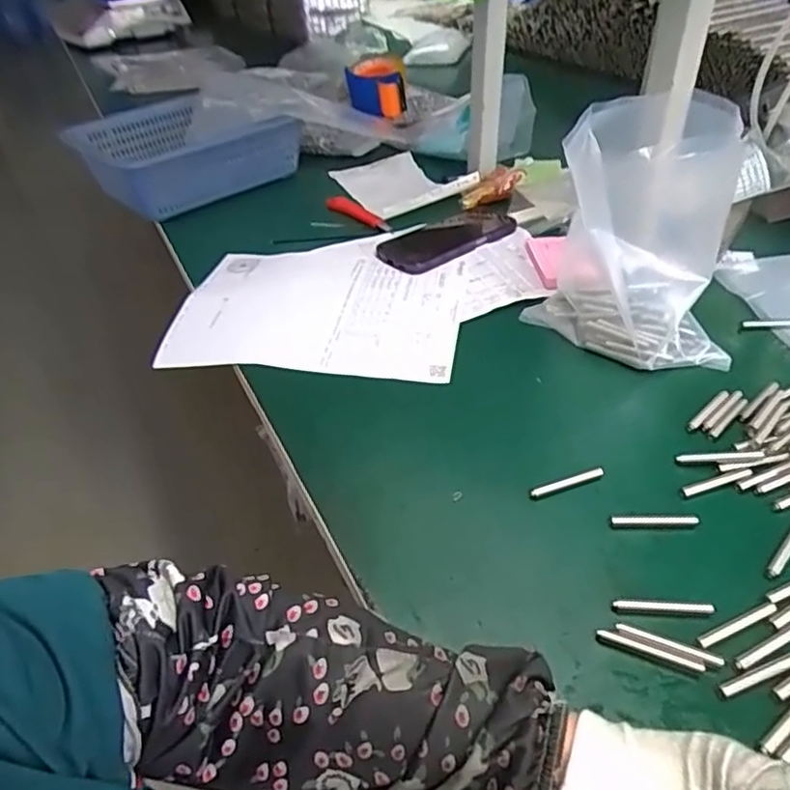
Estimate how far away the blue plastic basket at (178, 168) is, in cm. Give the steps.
Edges: (96, 179), (298, 123)
Real span ≈ 29.9 cm
Span in pixels = √((298 − 96)² + (179 − 123)²) = 210 px
Focal length ≈ 620 px
Distance = focal length × real span ÷ span in pixels = 620 × 29.9 ÷ 210 = 88.3 cm
